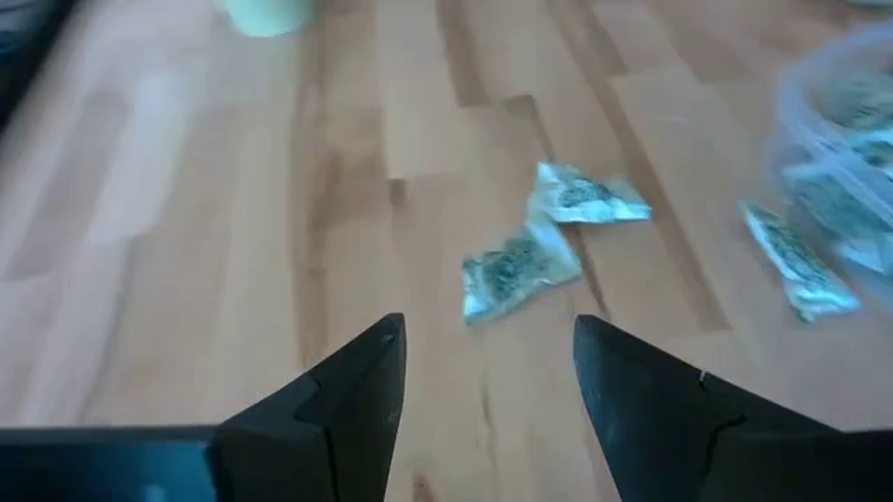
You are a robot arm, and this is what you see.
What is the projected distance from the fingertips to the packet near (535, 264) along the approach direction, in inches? The remaining forward travel before the fingers are even with the packet near (535, 264) is 3.5 inches.
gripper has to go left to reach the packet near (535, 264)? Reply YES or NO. NO
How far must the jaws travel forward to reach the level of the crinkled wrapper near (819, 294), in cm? Only counting the approach direction, the crinkled wrapper near (819, 294) is forward of the fingertip plane by 5.7 centimeters.
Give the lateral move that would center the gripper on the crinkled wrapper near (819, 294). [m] To line the gripper up with the crinkled wrapper near (819, 294), it needs to move 0.129 meters to the right.
